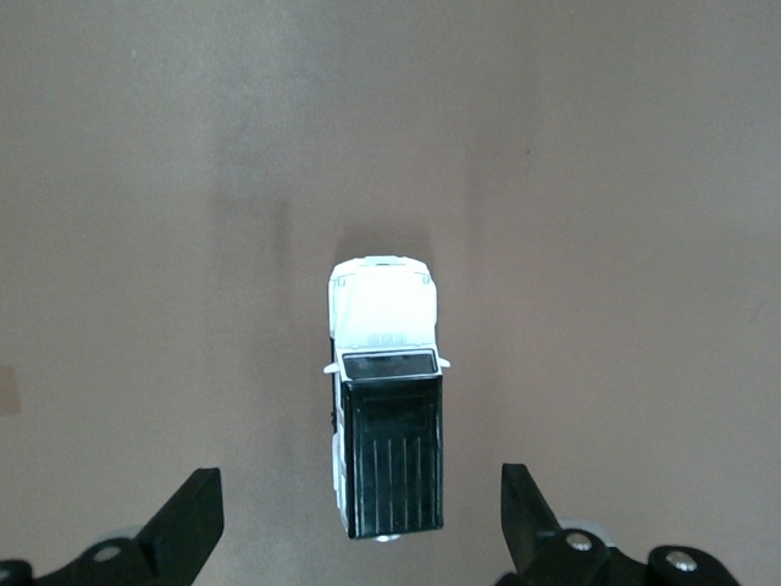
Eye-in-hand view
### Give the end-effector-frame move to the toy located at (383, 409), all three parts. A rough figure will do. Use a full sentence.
Along the gripper's own axes, the toy located at (383, 409) is offset from the fingertips by 1 centimetre to the right, 1 centimetre up and 3 centimetres forward.

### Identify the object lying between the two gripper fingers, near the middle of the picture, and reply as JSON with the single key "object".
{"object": "toy car"}

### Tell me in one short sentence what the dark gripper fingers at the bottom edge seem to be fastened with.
They seem to be fastened with shiny metal screws or bolts.

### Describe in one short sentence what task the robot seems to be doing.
The gripper seems to be lining up to pick up the object between its open fingers.

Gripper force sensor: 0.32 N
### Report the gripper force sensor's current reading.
0.32 N

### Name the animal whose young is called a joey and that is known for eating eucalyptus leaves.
The koala

